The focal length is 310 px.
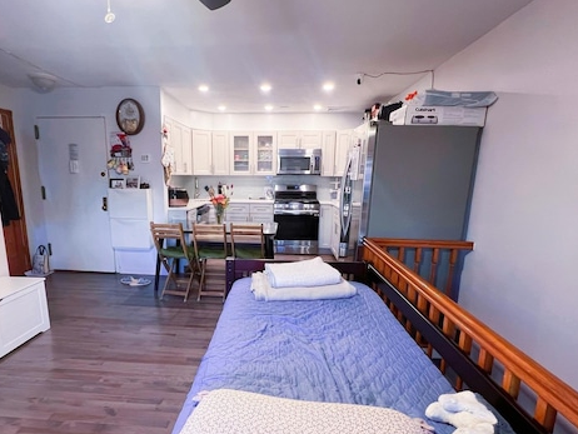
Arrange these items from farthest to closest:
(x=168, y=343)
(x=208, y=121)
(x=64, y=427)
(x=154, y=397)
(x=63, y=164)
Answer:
1. (x=208, y=121)
2. (x=63, y=164)
3. (x=168, y=343)
4. (x=154, y=397)
5. (x=64, y=427)

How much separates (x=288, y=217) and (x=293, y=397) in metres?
4.03

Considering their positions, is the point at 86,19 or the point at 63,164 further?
the point at 63,164

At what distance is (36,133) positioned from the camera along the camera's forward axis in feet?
11.7

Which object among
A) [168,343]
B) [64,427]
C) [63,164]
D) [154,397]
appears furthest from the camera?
[63,164]

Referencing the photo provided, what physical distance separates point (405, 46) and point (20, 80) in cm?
385

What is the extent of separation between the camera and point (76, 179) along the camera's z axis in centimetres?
369

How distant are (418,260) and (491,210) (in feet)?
1.79

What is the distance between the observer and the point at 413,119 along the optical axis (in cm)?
226

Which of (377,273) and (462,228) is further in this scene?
(462,228)

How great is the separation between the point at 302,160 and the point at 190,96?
6.37ft

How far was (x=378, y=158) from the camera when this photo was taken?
2350 mm

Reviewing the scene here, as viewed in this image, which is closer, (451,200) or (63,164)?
(451,200)

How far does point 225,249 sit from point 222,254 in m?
0.08

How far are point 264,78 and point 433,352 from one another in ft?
9.35

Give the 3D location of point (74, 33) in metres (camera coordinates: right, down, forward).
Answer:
(-1.53, -1.29, 2.12)

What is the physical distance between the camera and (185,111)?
4715 millimetres

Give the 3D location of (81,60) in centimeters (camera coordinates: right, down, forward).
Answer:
(-185, -138, 266)

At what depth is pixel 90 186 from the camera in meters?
3.72

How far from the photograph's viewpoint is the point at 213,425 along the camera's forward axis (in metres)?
0.69

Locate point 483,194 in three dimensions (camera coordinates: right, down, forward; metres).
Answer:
(1.30, -0.14, 2.32)

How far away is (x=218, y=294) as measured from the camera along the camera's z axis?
327 centimetres

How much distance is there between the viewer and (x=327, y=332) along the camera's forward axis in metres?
1.44
